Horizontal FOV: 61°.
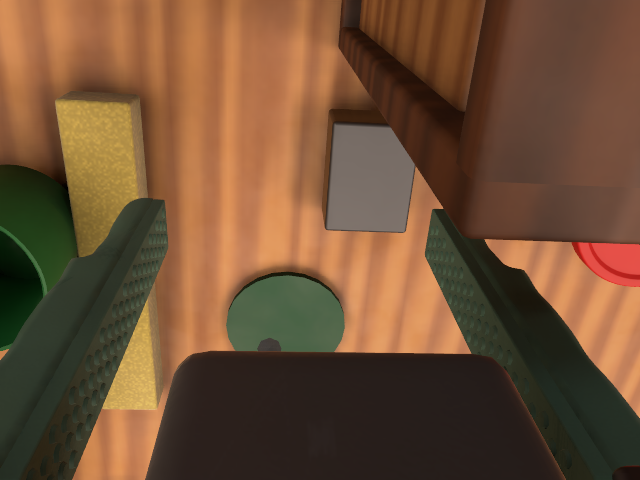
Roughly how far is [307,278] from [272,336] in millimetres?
48

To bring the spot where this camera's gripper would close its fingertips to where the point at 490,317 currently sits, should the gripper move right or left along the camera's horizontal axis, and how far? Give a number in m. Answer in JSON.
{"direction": "right", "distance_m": 0.044}

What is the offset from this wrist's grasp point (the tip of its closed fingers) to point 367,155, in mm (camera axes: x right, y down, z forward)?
(30, -39, 105)

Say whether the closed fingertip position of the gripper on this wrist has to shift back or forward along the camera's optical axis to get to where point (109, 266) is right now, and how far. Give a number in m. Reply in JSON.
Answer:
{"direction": "back", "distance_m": 0.046}

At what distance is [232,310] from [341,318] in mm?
69

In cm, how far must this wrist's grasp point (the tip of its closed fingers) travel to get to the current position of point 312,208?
15.0

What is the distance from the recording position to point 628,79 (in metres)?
0.073

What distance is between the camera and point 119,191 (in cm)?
28.3

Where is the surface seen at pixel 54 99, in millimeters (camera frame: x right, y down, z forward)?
(-139, -73, 282)

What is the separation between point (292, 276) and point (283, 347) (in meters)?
0.054

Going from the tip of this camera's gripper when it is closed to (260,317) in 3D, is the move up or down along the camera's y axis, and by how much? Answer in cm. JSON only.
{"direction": "down", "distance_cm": 5.3}

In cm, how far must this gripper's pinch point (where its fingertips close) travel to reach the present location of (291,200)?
14.8

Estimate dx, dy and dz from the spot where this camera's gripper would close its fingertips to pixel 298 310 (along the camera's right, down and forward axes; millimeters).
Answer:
(-7, 48, 173)

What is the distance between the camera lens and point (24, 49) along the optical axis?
27.0cm

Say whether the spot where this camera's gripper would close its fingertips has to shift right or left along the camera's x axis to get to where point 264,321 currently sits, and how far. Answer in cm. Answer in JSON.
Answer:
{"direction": "left", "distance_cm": 2.9}

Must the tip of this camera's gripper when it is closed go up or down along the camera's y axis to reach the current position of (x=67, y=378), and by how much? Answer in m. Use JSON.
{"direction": "down", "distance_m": 0.027}

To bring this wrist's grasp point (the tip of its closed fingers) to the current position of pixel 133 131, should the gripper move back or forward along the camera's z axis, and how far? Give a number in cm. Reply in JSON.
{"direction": "forward", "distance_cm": 10.4}

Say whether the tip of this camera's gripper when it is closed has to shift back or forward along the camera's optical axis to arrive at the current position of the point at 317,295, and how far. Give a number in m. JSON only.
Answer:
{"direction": "forward", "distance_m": 0.168}

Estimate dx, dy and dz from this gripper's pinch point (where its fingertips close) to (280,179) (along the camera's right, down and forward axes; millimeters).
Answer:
(-16, -31, 140)

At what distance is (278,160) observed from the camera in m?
0.304
